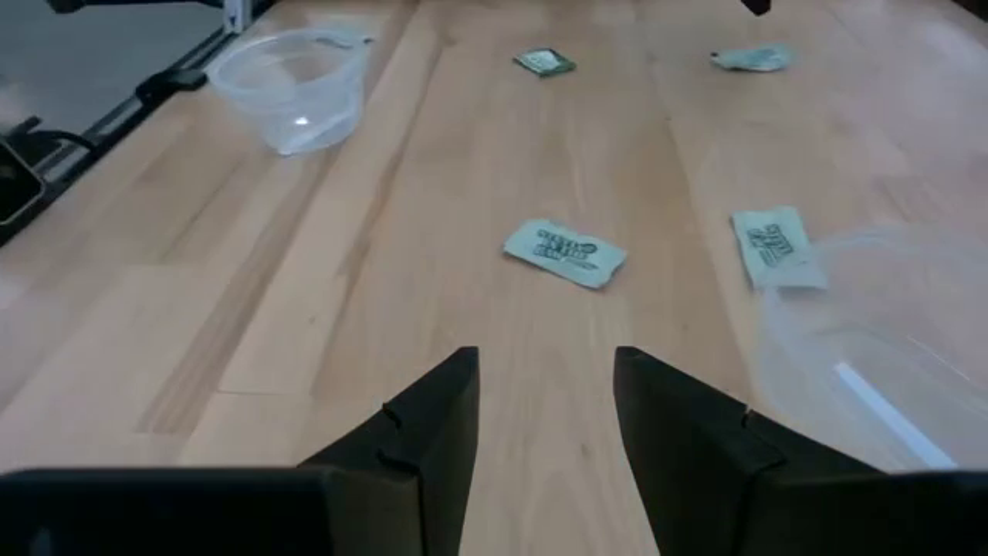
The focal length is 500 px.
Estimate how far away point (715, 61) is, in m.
0.428
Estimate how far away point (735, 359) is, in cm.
22.0
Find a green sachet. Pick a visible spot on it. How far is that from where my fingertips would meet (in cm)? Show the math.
Where the fingertips would meet: at (547, 365), depth ≈ 10.9 cm
Green sachet: at (575, 255), depth ≈ 26.7 cm
Ahead = object depth − fingertip depth = 26.7 − 10.9 = 15.8 cm
Right of the fingertips ≈ 3.0 cm
Down from the fingertips ≈ -3.2 cm
Distance = √(ahead² + right² + down²) = √(15.8² + 3.0² + (-3.2)²) = 16.4 cm
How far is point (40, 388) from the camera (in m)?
0.229
